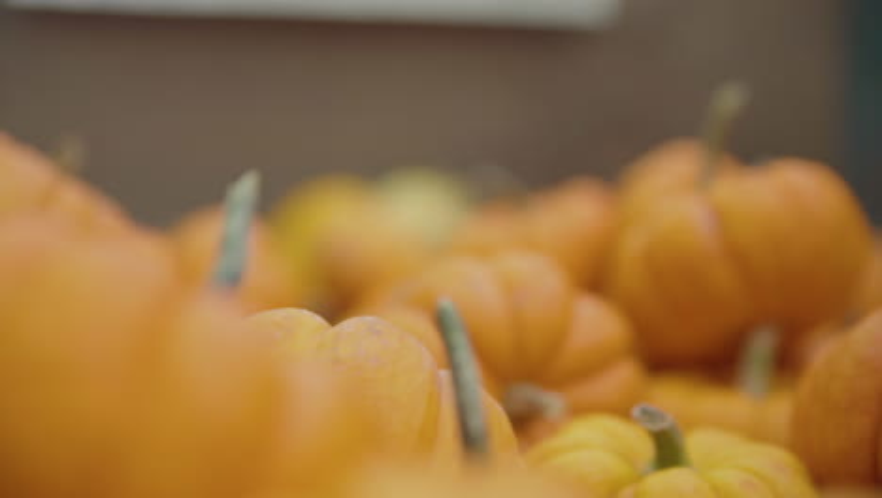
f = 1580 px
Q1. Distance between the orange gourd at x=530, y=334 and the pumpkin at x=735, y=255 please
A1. 8.4 cm

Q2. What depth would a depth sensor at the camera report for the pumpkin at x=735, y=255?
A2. 50.2 cm

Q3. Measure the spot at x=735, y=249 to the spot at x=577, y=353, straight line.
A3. 7.1 cm

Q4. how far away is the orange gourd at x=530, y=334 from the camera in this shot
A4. 45.8 cm

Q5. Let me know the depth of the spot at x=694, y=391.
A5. 50.2 cm

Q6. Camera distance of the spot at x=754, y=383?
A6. 49.0 cm

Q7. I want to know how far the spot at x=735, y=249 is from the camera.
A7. 50.2 cm

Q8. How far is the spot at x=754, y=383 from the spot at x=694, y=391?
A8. 2.1 cm

